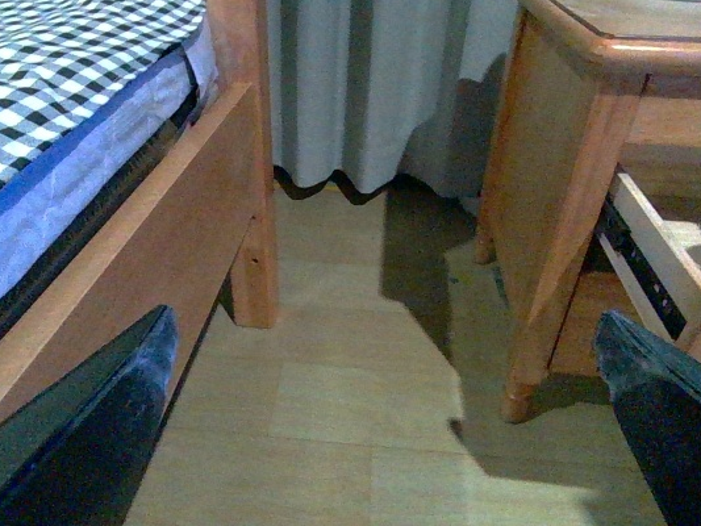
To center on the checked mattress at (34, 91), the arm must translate left.
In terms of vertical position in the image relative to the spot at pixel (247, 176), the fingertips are further down.
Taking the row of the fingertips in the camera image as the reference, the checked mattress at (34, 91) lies above it.
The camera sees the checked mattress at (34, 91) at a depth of 30.5 cm.
